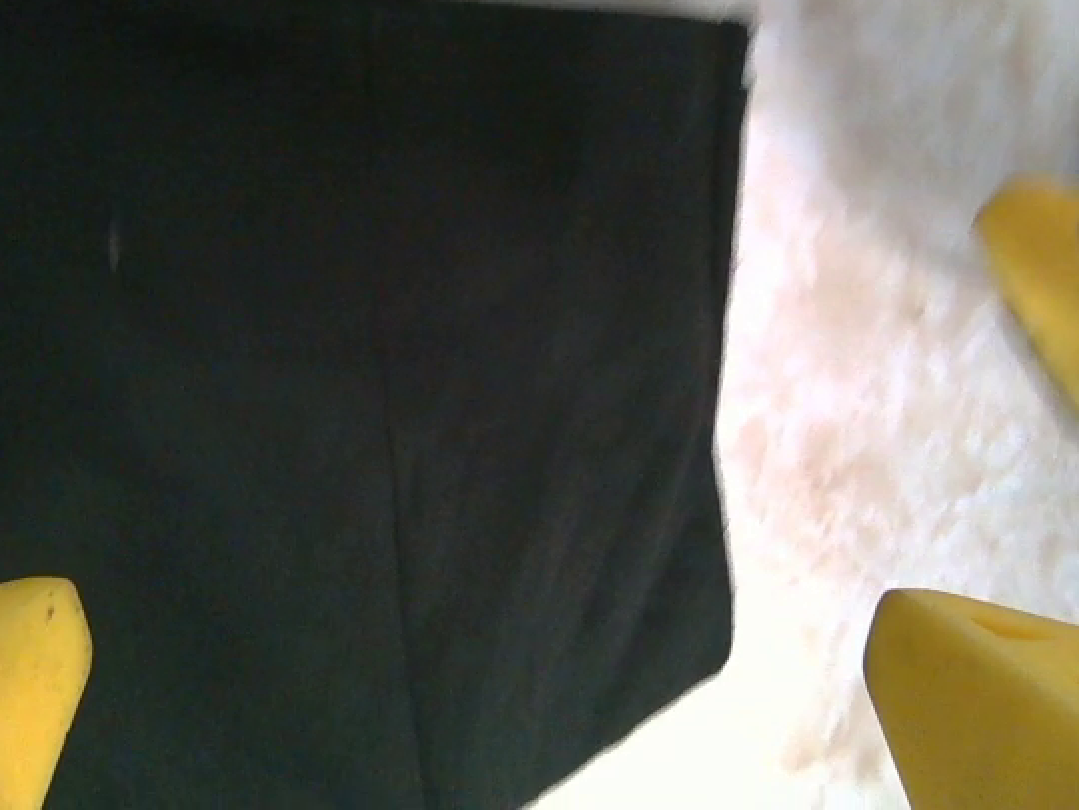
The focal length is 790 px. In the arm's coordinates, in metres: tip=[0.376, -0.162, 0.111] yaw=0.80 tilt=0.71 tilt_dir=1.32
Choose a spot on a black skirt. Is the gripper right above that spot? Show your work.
Black skirt: at (286, 371)
Where the gripper would land: (235, 467)
Error right in the image ≈ 0.012 m
Error up in the image ≈ 0.019 m
Image right, in the arm's axes = (cos(yaw), sin(yaw)) = (cos(0.80), sin(0.80)) = (0.697, 0.717)
Image up, in the arm's axes = (-sin(yaw), cos(yaw)) = (-0.717, 0.697)
Move = error right * image right + error up * image up = 0.012 * (0.697, 0.717) + 0.019 * (-0.717, 0.697) = (-0.005, 0.022) m
Goal = tip + move = (0.376, -0.162) + (-0.005, 0.022) = (0.371, -0.140) m
Distance to move = sqrt((-0.005)^2 + 0.022^2) = 0.023 m
Lined up (within 0.02 m)? 0.023 >= 0.02, so no
